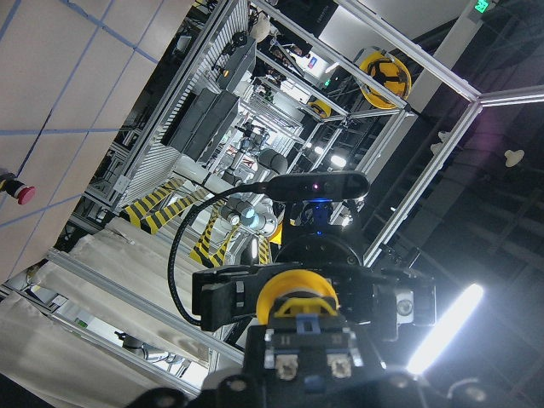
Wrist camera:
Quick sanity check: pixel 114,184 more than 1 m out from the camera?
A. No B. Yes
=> B
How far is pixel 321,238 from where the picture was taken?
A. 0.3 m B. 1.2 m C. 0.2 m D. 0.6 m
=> A
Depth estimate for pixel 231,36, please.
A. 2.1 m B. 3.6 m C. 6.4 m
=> A
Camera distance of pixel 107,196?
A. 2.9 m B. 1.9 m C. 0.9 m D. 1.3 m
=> B
